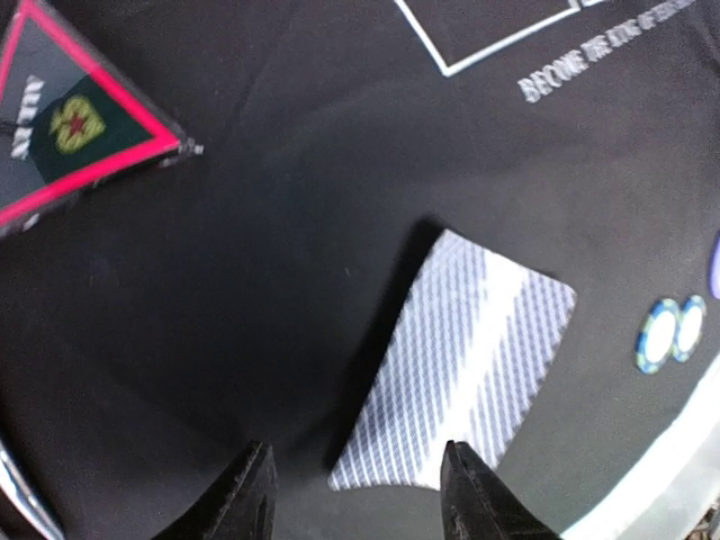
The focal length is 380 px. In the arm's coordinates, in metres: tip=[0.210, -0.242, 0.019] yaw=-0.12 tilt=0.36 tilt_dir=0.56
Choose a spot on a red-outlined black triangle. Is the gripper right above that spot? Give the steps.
Red-outlined black triangle: pixel (163, 143)
Going straight down, the gripper lands at: (343, 425)
Offset right in the image ≈ -0.041 m
Offset up in the image ≈ 0.081 m
Image right, in the arm's axes = (cos(yaw), sin(yaw)) = (cos(-0.12), sin(-0.12)) = (0.993, -0.120)
Image up, in the arm's axes = (-sin(yaw), cos(yaw)) = (0.120, 0.993)
Move = offset right × image right + offset up × image up = -0.041 × (0.993, -0.120) + 0.081 × (0.120, 0.993) = (-0.031, 0.085) m
New position = tip + move = (0.210, -0.242) + (-0.031, 0.085) = (0.179, -0.157) m
Distance to move = √((-0.031)² + 0.085²) = 0.090 m
Lined up (within 0.02 m)? 0.090 ≥ 0.02, so no
